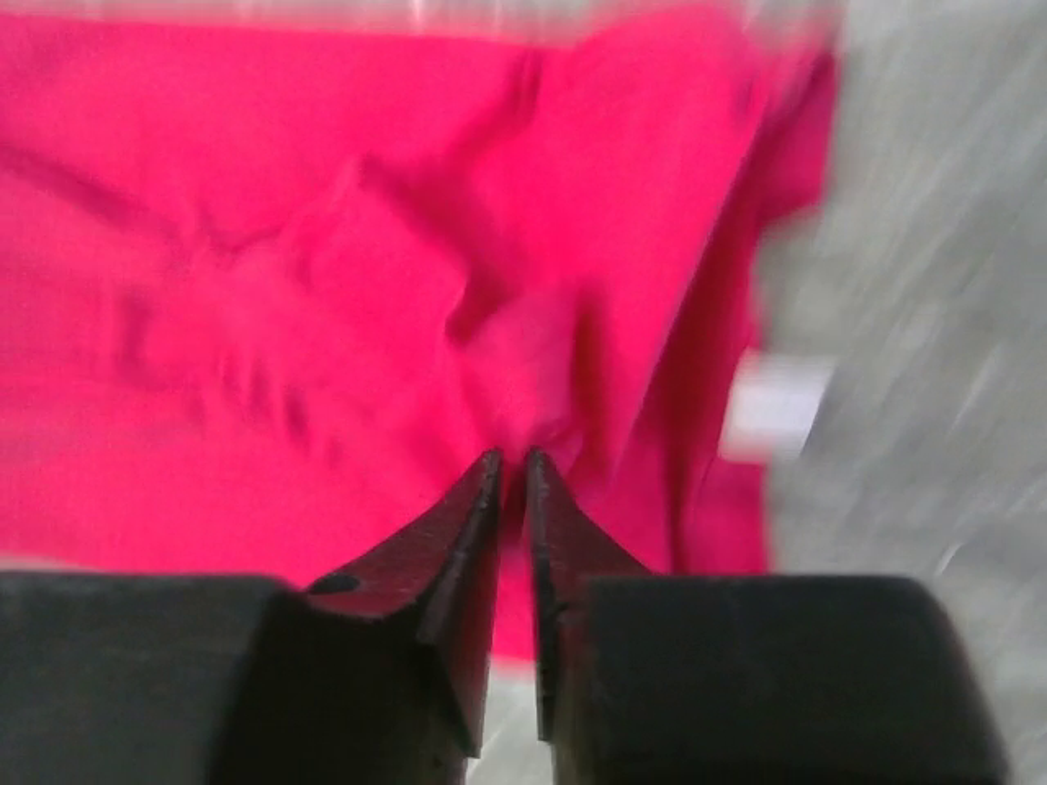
Relative to the white label, the cloth near [314, 269] is on the left in the image.
The answer for where the cloth near [314, 269] is vertically in the image relative to the white label is up.
